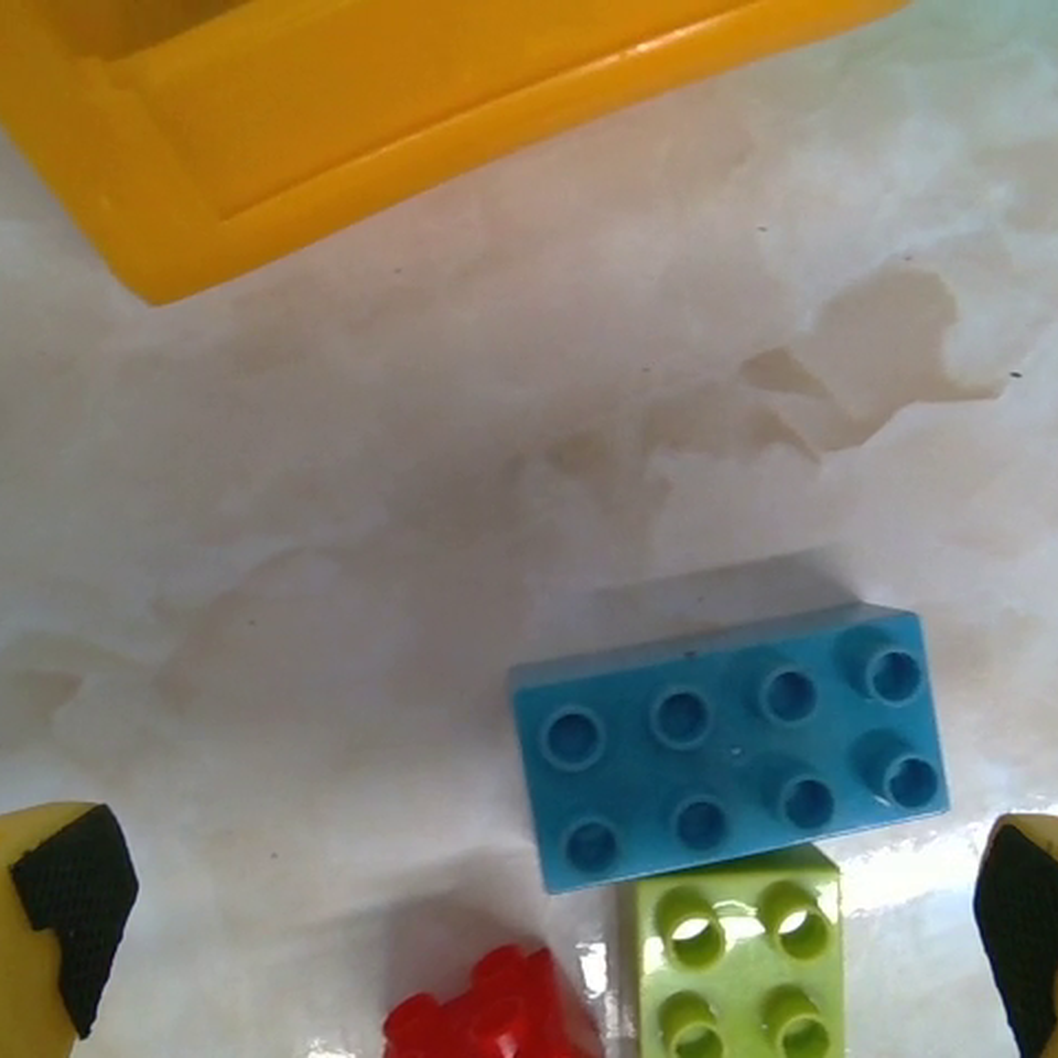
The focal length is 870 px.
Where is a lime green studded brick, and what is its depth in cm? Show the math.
Pixel: (735, 959)
Edge pixels: (633, 959), (840, 951)
Size in the image = √((840 - 633)² + (959 - 951)²) = 207 px
Physical size ≈ 3.1 cm
Depth = focal length × physical size / size in the image = 870 × 3.1 / 207 = 13.0 cm
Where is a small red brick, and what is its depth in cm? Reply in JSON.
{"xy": [492, 1019], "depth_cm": 12.5}
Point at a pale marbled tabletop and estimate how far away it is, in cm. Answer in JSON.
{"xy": [404, 508], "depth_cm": 14.4}
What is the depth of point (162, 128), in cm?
10.0
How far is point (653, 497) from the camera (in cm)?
14.7
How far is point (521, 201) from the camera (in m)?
0.145
